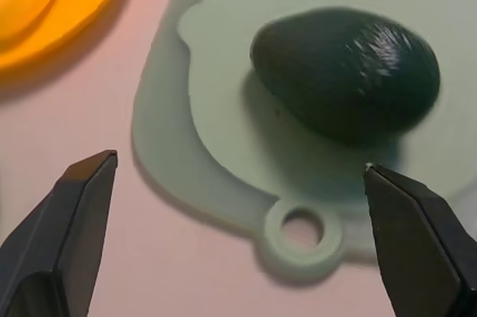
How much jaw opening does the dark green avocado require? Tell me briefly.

roughly 51 mm

